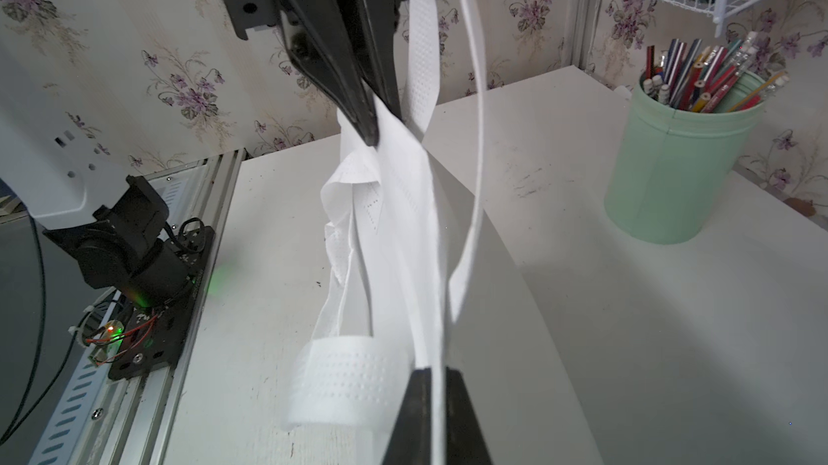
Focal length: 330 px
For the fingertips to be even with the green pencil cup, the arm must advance 232 millimeters.
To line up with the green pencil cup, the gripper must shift right.
